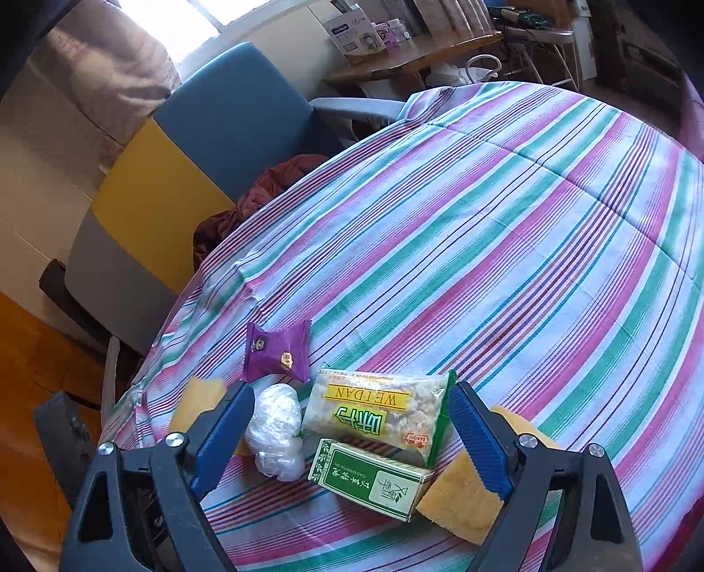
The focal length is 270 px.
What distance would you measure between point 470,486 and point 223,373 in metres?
0.261

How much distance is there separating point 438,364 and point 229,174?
2.516 feet

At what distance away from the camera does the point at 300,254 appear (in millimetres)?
290

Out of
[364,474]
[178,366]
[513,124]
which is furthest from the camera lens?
[178,366]

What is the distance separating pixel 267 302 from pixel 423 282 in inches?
6.53

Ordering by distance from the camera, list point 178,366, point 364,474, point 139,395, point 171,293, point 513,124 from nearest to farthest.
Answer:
point 364,474, point 513,124, point 178,366, point 139,395, point 171,293

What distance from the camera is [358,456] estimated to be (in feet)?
0.448

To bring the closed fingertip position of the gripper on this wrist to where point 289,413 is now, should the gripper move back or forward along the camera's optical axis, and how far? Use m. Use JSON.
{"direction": "forward", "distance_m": 0.044}

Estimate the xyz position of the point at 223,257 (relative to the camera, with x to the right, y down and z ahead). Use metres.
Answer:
(-0.185, -0.072, 0.356)

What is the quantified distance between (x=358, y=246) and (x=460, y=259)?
0.323ft

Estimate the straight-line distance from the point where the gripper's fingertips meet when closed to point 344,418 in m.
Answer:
0.044

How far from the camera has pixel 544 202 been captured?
0.579 feet

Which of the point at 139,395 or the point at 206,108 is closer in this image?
the point at 139,395

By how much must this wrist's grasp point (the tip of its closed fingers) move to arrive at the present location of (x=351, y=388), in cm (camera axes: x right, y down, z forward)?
(-0.1, 1.5, 3.9)

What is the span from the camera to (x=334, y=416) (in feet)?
0.530

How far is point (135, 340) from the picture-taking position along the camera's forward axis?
825mm

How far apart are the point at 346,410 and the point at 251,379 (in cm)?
9.6

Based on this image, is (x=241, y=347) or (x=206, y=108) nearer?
(x=241, y=347)

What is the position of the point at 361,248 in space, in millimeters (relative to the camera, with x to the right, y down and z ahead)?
(10, -55, 252)

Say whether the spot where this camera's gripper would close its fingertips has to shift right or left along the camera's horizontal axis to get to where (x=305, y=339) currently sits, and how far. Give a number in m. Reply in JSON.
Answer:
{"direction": "left", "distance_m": 0.040}

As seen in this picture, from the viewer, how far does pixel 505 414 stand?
0.386 feet

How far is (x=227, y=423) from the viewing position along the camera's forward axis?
8.5cm

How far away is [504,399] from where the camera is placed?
138 mm

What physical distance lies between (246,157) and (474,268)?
73.0 centimetres

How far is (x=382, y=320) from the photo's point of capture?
20.7 centimetres

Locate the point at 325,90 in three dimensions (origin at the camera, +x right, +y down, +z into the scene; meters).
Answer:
(-0.101, -0.861, 0.813)

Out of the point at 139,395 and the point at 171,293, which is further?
the point at 171,293
